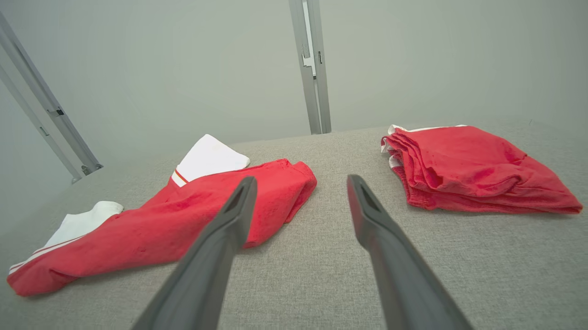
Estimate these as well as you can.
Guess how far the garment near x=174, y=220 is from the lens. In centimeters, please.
About 24.8 centimetres
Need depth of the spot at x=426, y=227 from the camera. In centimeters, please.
About 23.4 centimetres
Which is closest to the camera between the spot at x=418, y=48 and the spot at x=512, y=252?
The spot at x=512, y=252
